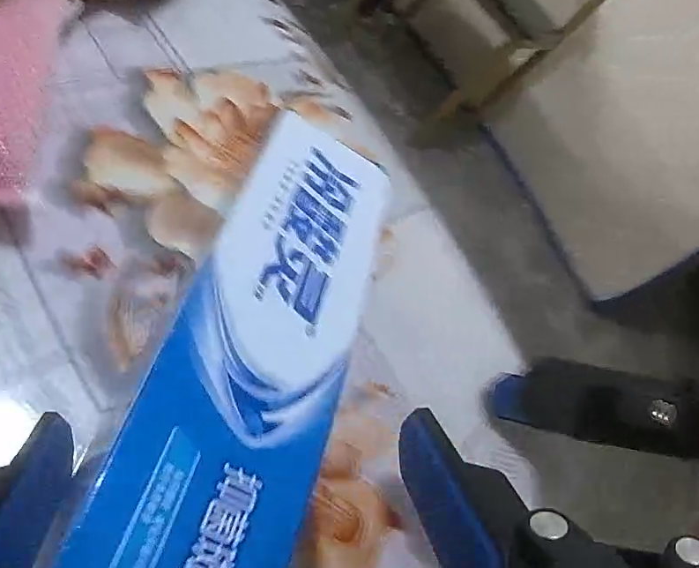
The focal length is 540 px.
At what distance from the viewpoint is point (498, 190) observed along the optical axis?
1.440 meters

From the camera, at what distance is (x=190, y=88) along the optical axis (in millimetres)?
200

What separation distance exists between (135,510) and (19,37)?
5.16 inches

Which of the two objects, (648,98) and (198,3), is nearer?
(198,3)

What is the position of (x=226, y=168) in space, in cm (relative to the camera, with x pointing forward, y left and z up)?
(19.0, 4.4, 4.2)

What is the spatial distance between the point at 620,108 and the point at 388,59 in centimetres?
67.3

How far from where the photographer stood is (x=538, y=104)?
1.441m

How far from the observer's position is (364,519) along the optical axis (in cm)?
15.6

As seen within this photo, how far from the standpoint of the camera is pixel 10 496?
0.238ft

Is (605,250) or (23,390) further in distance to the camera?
(605,250)

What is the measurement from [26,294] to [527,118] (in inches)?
61.30

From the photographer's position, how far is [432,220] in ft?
0.824

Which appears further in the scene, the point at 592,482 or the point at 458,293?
the point at 592,482

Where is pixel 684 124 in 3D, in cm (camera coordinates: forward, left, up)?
(120.9, -92.2, 40.9)

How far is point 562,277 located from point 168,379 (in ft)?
4.894

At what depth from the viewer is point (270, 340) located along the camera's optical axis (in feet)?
0.408

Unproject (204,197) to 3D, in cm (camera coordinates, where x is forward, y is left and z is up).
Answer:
(17.7, 4.9, 3.0)

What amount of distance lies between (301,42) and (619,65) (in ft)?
4.459

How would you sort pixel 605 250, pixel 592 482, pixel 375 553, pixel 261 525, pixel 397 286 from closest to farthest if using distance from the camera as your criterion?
pixel 261 525, pixel 375 553, pixel 397 286, pixel 592 482, pixel 605 250

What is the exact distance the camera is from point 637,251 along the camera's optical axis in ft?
4.509

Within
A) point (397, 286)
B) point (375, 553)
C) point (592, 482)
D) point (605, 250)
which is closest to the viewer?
point (375, 553)

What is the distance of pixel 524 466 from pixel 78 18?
0.262 m

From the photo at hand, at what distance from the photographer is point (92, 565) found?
0.076m
